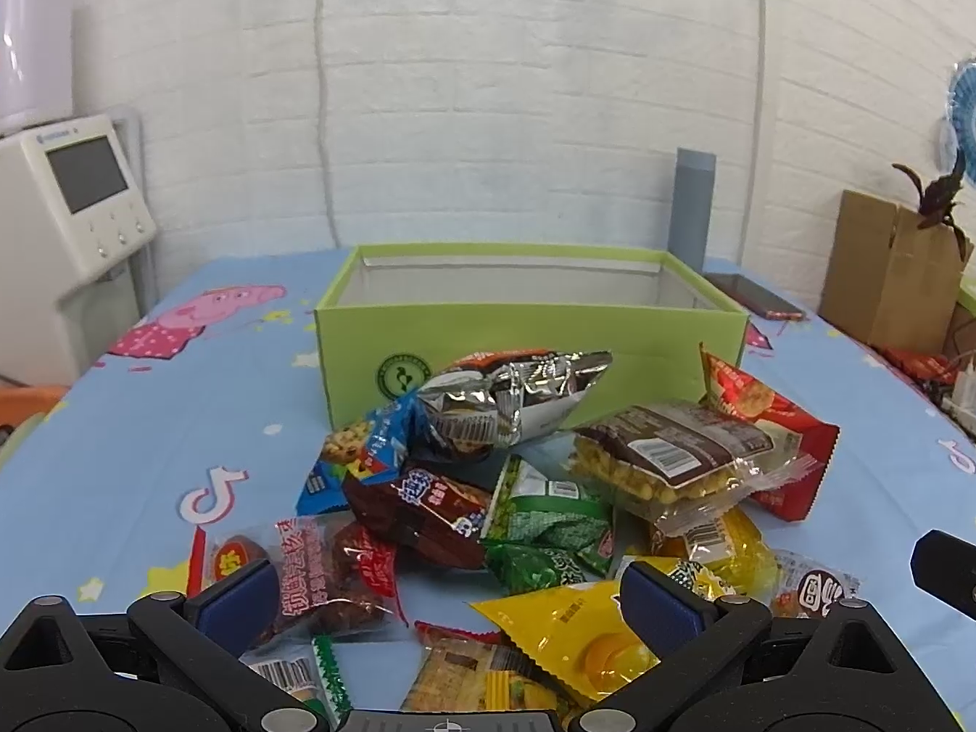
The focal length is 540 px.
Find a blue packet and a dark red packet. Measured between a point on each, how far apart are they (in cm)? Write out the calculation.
Blue packet: at (364, 447), depth ≈ 28.0 cm
Dark red packet: at (421, 508), depth ≈ 23.8 cm
Gap in the image plane ≈ 4.2 cm
Depth gap = 28.0 − 23.8 = 4.2 cm
Straight-line distance = √(gap in the image plane² + depth gap²) = √(4.2² + 4.2²) = 5.9 cm
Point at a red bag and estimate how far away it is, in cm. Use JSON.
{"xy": [805, 445], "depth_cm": 24.0}
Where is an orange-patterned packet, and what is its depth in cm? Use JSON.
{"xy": [480, 680], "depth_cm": 19.1}
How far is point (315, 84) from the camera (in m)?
0.629
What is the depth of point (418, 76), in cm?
63.6
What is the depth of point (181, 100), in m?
0.612
